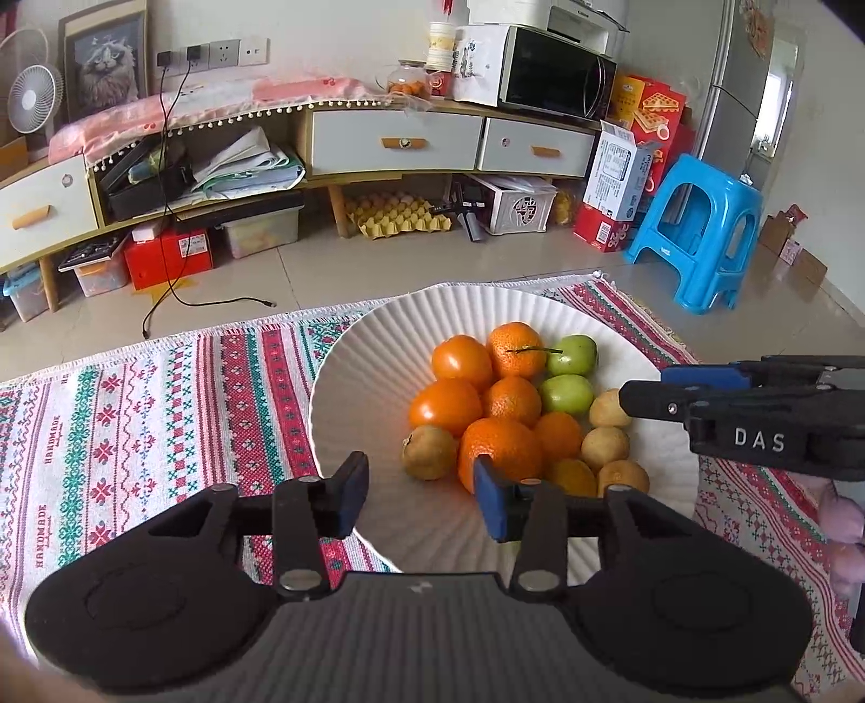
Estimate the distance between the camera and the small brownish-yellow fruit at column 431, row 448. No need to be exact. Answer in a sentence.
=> The picture puts the small brownish-yellow fruit at column 431, row 448 at a depth of 7 inches.
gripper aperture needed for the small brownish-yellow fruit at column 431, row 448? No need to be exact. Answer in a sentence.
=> For the small brownish-yellow fruit at column 431, row 448, the width is 1 inch.
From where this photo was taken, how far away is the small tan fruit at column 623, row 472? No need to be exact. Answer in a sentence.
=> The distance between the lens and the small tan fruit at column 623, row 472 is 7 inches.
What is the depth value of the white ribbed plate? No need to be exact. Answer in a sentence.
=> The estimated depth of the white ribbed plate from the camera is 6 inches.
